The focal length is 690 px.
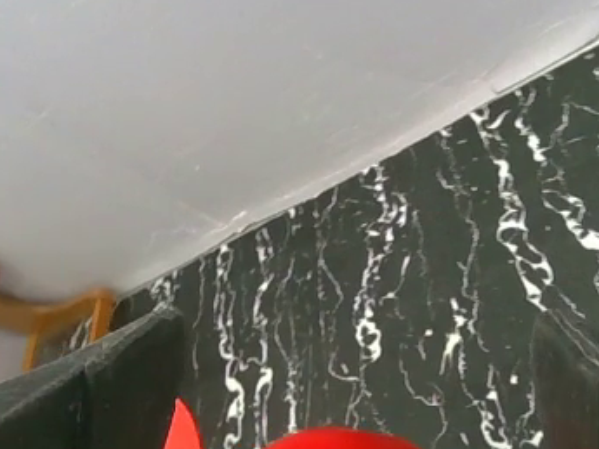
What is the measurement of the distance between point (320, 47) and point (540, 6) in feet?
0.622

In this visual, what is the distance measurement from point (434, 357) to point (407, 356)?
28 mm

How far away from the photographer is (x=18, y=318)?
0.958m

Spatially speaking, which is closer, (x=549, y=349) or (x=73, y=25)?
(x=549, y=349)

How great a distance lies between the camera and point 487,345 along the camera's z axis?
522mm

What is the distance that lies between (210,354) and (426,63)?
377 mm

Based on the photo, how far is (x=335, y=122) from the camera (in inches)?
26.34

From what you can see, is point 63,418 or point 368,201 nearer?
point 63,418

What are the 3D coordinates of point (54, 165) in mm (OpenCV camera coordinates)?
(-242, -59, 724)

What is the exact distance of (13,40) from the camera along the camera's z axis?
59.5 centimetres

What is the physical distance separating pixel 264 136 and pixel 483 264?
259 mm

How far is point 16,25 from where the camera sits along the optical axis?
0.582 meters

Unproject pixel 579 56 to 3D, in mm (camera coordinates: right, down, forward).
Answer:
(241, -146, 566)

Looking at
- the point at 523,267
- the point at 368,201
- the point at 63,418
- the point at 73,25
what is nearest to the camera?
the point at 63,418

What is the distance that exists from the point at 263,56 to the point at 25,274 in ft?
1.545

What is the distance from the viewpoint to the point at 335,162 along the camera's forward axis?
709 millimetres

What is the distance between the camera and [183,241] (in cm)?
83.3

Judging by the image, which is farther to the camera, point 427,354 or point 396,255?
point 396,255

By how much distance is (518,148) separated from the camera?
573mm

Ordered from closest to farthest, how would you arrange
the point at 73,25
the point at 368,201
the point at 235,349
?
the point at 73,25 < the point at 368,201 < the point at 235,349

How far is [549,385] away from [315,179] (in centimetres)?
60.2

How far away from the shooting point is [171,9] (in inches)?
22.31

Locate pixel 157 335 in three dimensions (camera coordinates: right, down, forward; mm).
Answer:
(-27, 22, 137)
